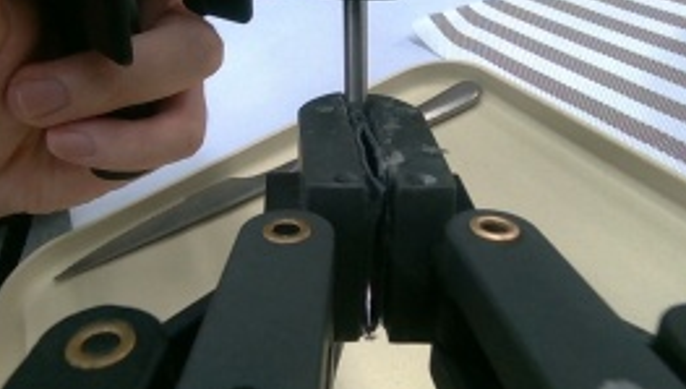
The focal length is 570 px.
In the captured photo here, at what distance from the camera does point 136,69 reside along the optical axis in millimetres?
155

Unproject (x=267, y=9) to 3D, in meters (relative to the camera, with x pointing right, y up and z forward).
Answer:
(-0.061, 0.149, 0.446)

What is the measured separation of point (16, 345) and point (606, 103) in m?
0.290

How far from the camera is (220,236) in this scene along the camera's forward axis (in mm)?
261

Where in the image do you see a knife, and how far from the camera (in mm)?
(194, 212), 270 mm

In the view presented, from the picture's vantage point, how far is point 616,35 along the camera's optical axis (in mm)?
321

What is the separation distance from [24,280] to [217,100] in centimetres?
15.8

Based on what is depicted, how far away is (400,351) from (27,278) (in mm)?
175

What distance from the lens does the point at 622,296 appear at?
201mm

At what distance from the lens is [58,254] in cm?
26.3

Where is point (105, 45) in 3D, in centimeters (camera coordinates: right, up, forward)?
(-6.1, 3.8, 14.0)

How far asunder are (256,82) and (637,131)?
0.221 metres

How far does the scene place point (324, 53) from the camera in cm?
37.4

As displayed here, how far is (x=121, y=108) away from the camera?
0.543 feet

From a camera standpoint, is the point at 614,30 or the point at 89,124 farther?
the point at 614,30

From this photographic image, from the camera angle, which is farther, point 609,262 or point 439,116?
point 439,116

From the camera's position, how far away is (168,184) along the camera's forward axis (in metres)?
0.280

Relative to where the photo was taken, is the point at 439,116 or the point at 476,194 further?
the point at 439,116
